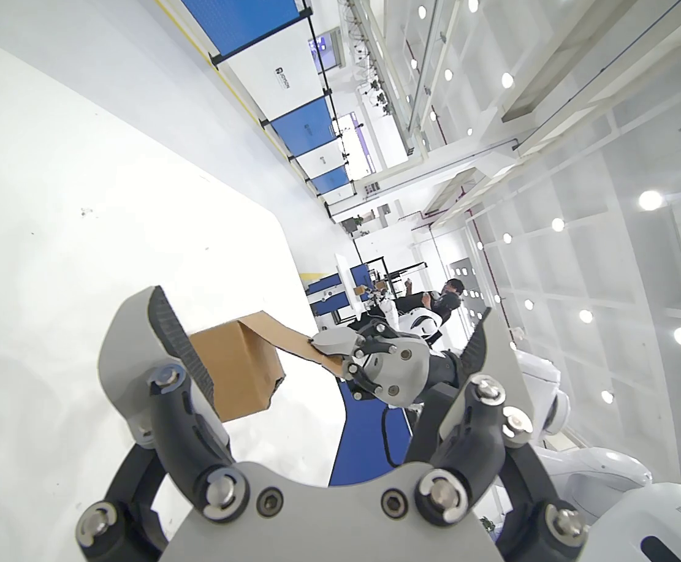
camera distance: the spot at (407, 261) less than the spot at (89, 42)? no
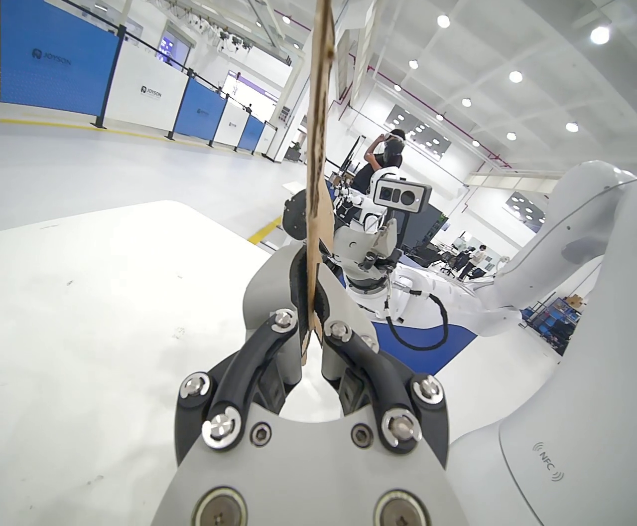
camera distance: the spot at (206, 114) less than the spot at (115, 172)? no
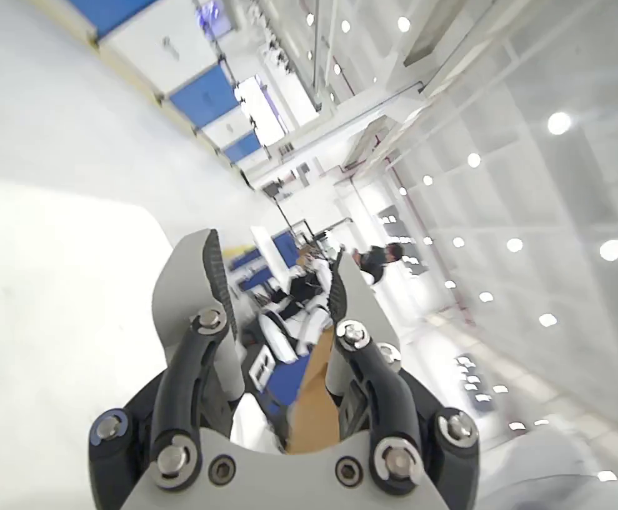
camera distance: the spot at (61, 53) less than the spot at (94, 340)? no
